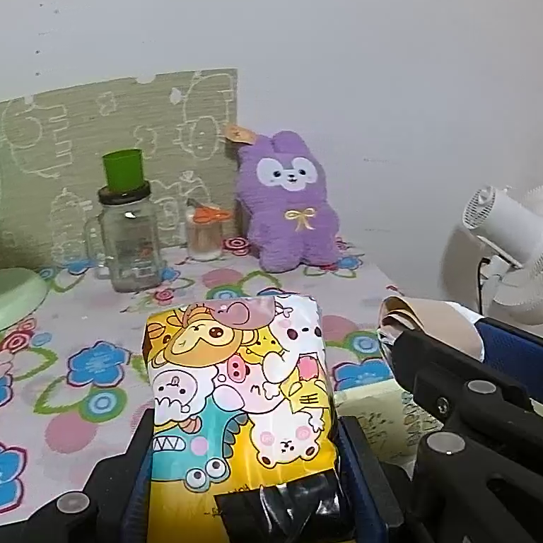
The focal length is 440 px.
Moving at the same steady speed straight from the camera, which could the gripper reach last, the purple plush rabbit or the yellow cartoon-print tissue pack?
the purple plush rabbit

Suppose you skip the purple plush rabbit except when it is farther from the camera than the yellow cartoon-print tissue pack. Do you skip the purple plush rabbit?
no

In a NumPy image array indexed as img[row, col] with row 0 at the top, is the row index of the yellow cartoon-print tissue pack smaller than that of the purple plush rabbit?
no

